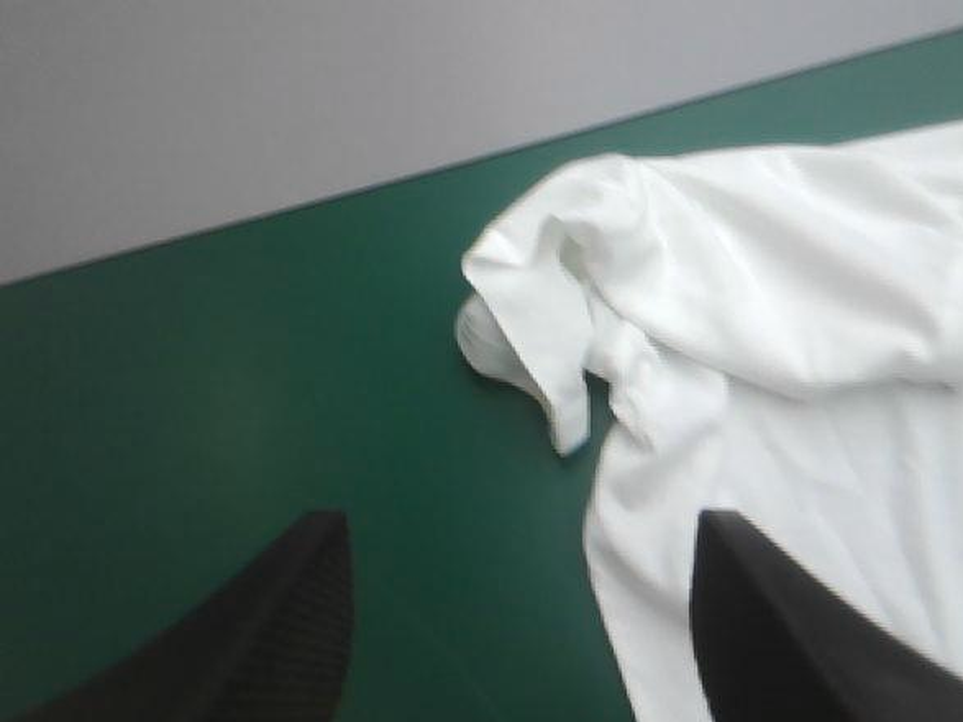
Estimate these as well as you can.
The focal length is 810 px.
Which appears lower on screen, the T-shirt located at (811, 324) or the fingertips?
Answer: the fingertips
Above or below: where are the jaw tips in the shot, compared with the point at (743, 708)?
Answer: above
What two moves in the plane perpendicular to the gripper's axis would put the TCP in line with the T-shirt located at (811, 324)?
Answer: right 130 millimeters, then down 44 millimeters
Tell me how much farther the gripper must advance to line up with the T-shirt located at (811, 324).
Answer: 240 millimeters
